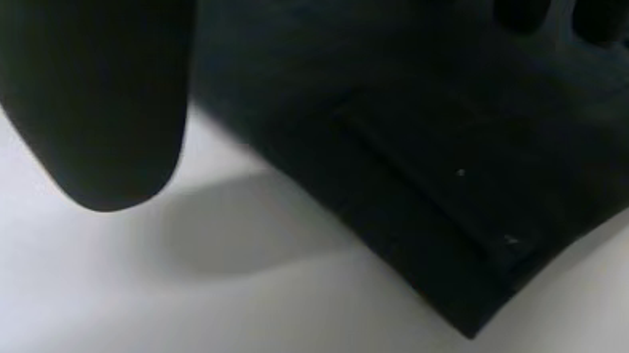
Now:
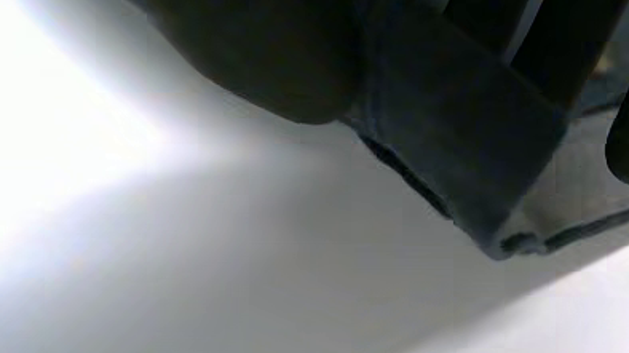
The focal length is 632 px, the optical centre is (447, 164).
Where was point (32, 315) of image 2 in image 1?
out of view
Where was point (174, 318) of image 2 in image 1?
out of view
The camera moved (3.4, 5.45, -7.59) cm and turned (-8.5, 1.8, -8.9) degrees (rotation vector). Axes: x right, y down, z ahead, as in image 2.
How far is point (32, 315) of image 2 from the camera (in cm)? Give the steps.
Same point in image 1: out of view, so can't triangulate
Estimated depth ≈ 15.5 cm
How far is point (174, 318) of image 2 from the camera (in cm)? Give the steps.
Same point in image 1: out of view, so can't triangulate
Estimated depth ≈ 16.7 cm
